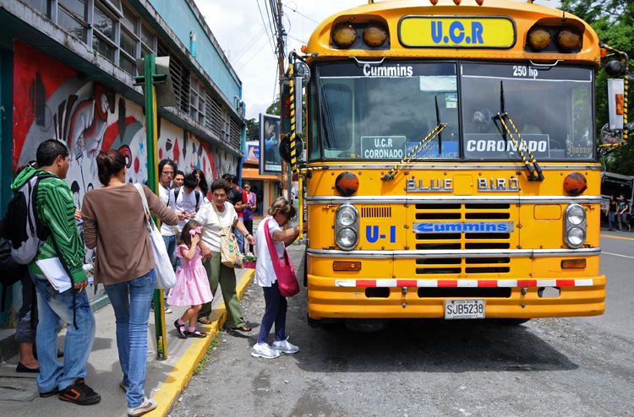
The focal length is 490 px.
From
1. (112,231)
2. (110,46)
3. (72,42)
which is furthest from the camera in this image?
(110,46)

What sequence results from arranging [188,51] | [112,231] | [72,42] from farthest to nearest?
[188,51], [72,42], [112,231]

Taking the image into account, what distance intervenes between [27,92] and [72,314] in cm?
256

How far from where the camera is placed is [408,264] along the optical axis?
173 inches

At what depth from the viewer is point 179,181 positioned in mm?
6672

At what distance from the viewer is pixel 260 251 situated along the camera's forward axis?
5039 mm

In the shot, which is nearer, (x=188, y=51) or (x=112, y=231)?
(x=112, y=231)

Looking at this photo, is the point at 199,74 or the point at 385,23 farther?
the point at 199,74

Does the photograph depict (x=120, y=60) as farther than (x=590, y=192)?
Yes

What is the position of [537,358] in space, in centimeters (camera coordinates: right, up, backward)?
(225, -154, -500)

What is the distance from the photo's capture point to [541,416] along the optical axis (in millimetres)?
3602

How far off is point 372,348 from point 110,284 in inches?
118

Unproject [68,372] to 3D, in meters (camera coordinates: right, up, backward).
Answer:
(-1.80, -1.19, -3.53)

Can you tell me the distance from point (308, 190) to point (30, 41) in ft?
9.98

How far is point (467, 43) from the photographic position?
15.2 ft

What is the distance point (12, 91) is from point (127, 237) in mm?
2261

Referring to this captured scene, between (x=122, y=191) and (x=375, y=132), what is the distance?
2.30 metres

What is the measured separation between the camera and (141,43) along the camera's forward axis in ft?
26.9

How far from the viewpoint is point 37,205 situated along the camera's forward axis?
3.34 m

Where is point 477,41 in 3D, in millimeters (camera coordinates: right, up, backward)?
(1521, 1585, -4633)

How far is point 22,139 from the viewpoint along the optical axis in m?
4.70

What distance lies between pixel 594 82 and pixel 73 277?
192 inches

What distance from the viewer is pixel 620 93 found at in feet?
15.8
